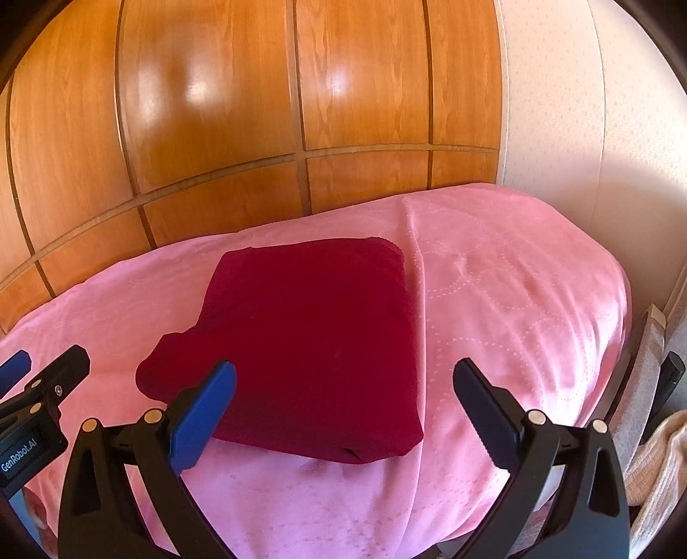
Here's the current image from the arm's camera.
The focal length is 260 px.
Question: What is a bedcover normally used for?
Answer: It is spread over a bed to cover and protect it.

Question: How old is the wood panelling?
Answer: Can't tell from the photo

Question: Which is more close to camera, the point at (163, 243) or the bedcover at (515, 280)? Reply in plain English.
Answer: Of the point at (163, 243) and the bedcover at (515, 280), nearest the camera position is the bedcover at (515, 280).

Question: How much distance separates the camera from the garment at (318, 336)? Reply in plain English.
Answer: The camera depth at the garment at (318, 336) is 0.177m.

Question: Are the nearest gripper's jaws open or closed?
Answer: Open

